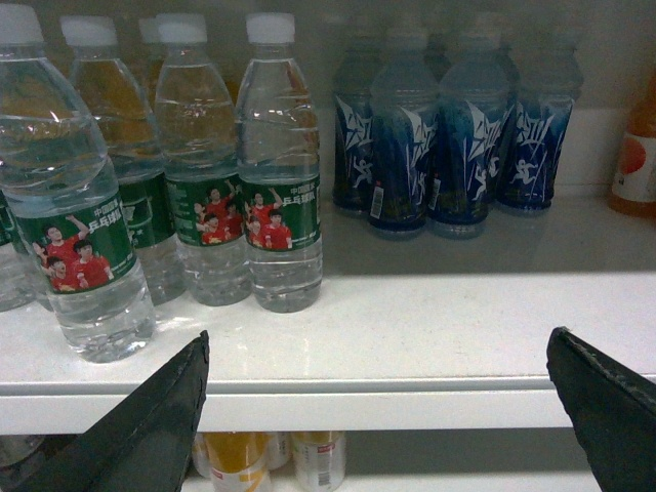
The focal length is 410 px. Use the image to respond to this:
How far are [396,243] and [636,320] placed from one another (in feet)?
0.77

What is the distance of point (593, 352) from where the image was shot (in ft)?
0.28

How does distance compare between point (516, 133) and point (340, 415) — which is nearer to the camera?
point (340, 415)

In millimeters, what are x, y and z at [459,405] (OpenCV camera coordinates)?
(88, 106, 288)

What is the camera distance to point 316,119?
299 millimetres

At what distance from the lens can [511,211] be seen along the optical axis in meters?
0.53

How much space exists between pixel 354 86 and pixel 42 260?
33.9cm

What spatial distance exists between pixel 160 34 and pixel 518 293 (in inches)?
14.07

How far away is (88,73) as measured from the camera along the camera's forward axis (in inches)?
11.02

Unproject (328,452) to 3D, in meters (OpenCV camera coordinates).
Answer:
(-0.007, 0.226, 0.468)

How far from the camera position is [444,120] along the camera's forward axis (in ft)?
1.39

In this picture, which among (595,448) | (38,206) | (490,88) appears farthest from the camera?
(490,88)

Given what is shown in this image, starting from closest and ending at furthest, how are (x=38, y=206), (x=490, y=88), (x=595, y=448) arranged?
(x=595, y=448), (x=38, y=206), (x=490, y=88)

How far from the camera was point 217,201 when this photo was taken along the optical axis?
313 mm

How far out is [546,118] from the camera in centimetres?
46.2

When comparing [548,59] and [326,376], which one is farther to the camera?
[548,59]

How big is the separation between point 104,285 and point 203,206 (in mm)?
88

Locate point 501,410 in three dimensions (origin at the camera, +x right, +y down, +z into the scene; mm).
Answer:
(119, 110, 289)

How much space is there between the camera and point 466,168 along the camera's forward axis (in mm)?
437

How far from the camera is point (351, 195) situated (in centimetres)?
51.4

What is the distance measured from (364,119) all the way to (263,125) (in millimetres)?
209

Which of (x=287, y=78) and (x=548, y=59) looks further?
(x=548, y=59)

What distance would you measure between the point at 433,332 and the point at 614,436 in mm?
255
